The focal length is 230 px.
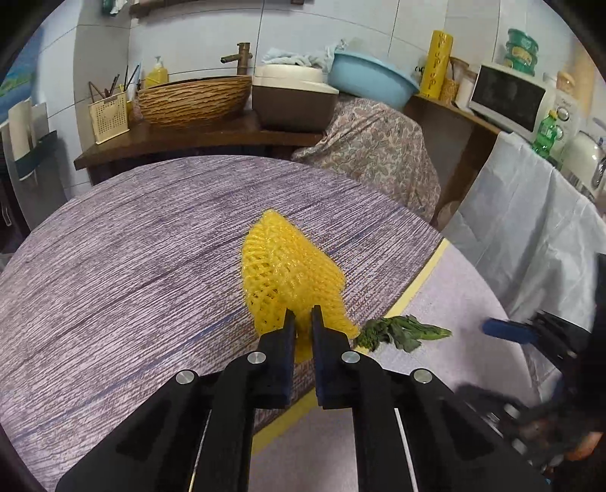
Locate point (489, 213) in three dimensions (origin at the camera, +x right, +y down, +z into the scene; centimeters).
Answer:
(54.4, -12.4, 50.8)

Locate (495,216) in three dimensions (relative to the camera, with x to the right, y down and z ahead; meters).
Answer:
(0.549, -0.112, 0.488)

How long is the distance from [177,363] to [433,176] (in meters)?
0.98

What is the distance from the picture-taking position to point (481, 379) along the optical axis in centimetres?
15.3

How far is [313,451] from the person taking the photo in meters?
0.11

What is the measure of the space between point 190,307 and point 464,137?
112.8 cm

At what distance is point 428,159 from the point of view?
29.52 inches

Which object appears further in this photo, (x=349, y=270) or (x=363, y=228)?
(x=363, y=228)

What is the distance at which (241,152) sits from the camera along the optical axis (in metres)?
0.59

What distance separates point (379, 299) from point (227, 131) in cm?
56.5

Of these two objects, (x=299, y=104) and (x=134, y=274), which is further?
(x=299, y=104)

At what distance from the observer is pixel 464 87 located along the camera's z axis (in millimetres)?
602

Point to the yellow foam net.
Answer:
(292, 273)

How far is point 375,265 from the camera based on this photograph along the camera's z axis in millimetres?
242

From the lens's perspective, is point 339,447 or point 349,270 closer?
point 339,447

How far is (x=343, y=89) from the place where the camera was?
0.64 meters

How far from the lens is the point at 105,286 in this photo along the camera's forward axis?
0.555 ft

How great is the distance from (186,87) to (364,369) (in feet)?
2.33
